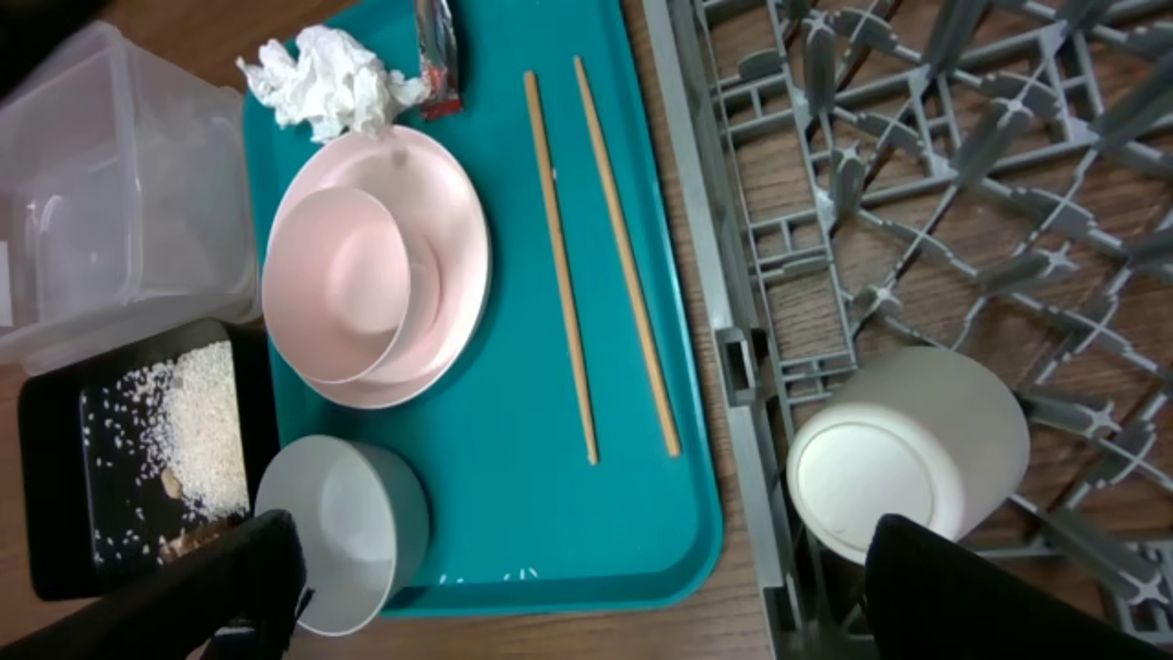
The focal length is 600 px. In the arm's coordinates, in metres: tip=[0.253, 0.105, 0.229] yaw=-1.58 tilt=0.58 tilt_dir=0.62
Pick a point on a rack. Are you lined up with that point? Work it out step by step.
Rack: pixel (953, 165)
Where the gripper would land: (743, 407)
Error right in the picture ≈ 0.094 m
Error up in the picture ≈ 0.113 m
Picture right, in the arm's axes = (cos(yaw), sin(yaw)) = (cos(-1.58), sin(-1.58)) = (-0.009, -1.000)
Picture up, in the arm's axes = (-sin(yaw), cos(yaw)) = (1.000, -0.009)
Move = error right × picture right + error up × picture up = 0.094 × (-0.009, -1.000) + 0.113 × (1.000, -0.009) = (0.112, -0.095) m
Target = tip + move = (0.253, 0.105) + (0.112, -0.095) = (0.365, 0.010) m
Length of the move = √(0.112² + (-0.095)²) = 0.147 m
Lined up (within 0.02 m)? 0.147 ≥ 0.02, so no
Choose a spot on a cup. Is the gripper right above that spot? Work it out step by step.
Cup: pixel (908, 450)
Where the gripper would land: (743, 407)
Error right in the picture ≈ 0.063 m
Error up in the picture ≈ -0.001 m
Picture right, in the arm's axes = (cos(yaw), sin(yaw)) = (cos(-1.58), sin(-1.58)) = (-0.009, -1.000)
Picture up, in the arm's axes = (-sin(yaw), cos(yaw)) = (1.000, -0.009)
Move = error right × picture right + error up × picture up = 0.063 × (-0.009, -1.000) + (-0.001) × (1.000, -0.009) = (-0.002, -0.063) m
Target = tip + move = (0.253, 0.105) + (-0.002, -0.063) = (0.251, 0.042) m
Length of the move = √((-0.002)² + (-0.063)²) = 0.063 m
Lined up (within 0.02 m)? 0.063 ≥ 0.02, so no
